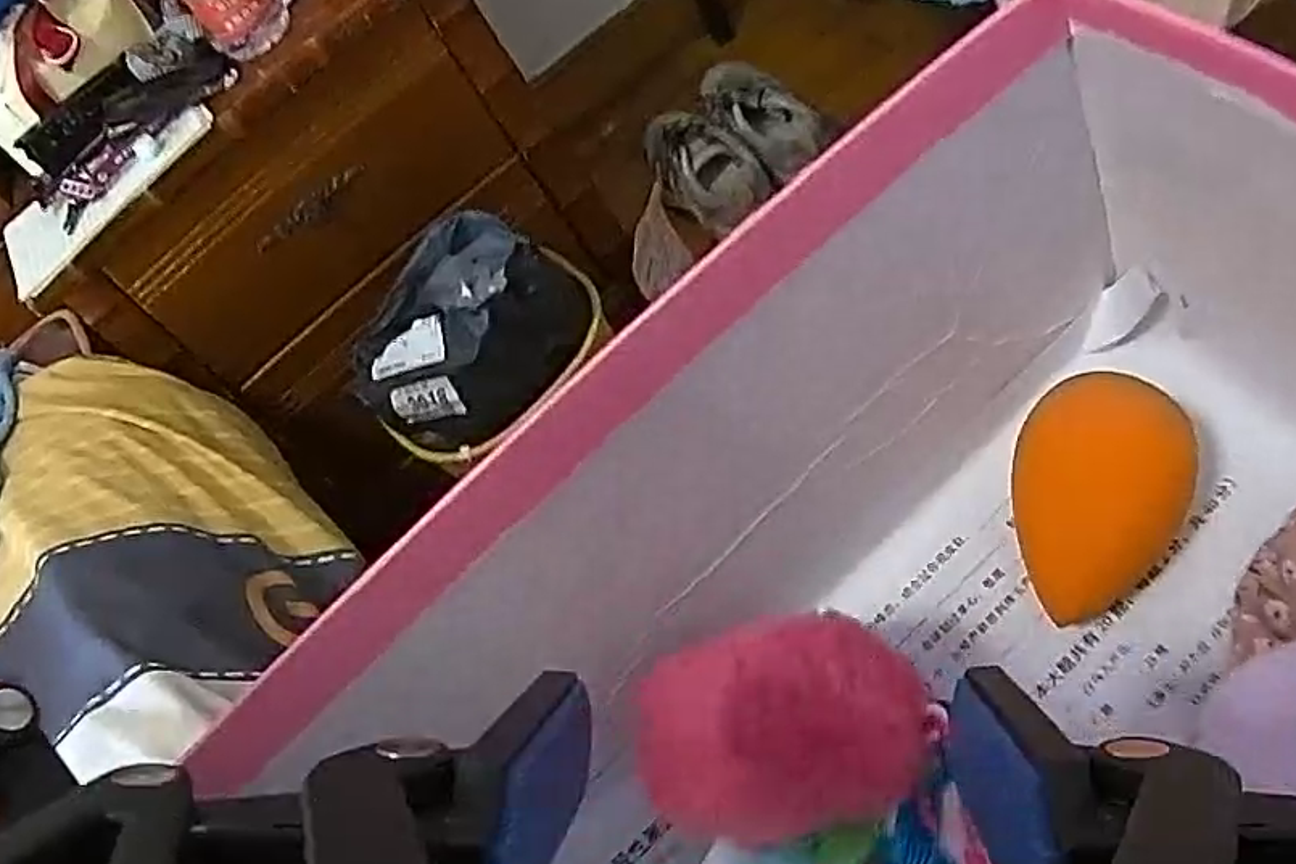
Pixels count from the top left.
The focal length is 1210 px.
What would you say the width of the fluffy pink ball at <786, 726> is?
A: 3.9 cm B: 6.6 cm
A

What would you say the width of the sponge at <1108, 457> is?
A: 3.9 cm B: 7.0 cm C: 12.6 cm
A

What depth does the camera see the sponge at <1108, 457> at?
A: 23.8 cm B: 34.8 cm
A

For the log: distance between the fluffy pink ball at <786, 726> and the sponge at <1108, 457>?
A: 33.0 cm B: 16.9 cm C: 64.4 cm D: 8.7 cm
D

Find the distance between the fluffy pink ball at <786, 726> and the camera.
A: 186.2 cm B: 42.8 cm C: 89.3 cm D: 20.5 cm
D

